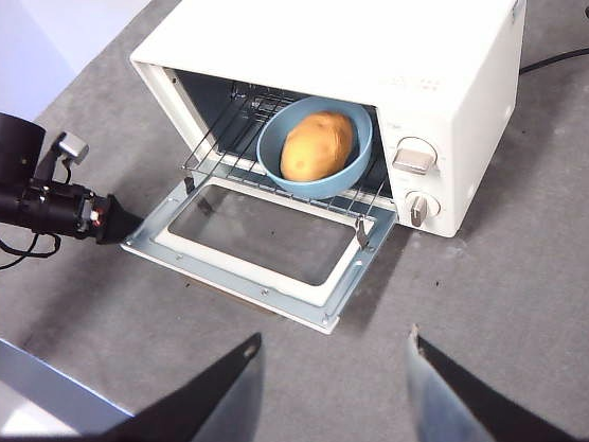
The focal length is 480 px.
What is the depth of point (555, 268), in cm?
50.1
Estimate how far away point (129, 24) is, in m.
0.969
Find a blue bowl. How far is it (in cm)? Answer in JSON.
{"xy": [274, 133], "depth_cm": 50.4}
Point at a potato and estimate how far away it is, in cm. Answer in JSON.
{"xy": [317, 148], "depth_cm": 46.9}
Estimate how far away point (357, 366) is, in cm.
49.1
